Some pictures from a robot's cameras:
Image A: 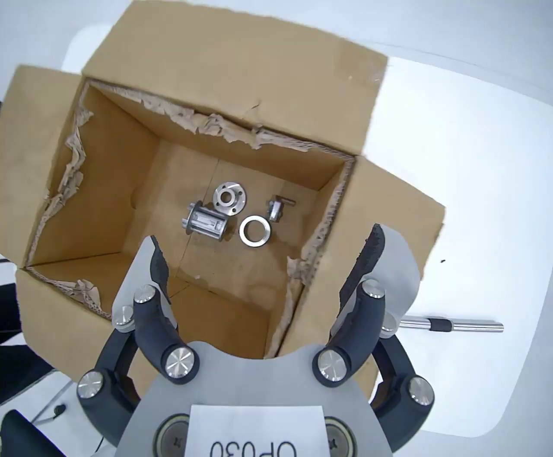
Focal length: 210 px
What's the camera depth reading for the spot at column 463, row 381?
30.5 centimetres.
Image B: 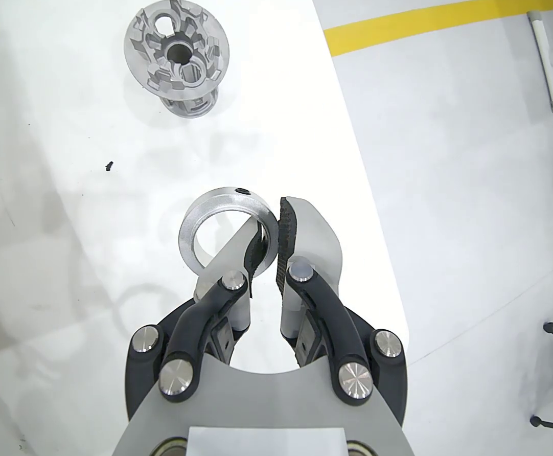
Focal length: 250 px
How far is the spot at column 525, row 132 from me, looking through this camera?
Close to 103.2 centimetres.
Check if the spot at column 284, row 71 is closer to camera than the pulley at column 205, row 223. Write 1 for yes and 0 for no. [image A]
1
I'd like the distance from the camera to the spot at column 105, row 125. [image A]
It's roughly 24.6 centimetres from the lens.
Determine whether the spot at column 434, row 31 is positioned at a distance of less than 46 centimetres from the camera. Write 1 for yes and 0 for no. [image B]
0
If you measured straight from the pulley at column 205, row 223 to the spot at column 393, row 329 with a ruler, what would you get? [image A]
Estimated: 27.6 centimetres.
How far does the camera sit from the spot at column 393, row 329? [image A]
It's 7.4 centimetres away.
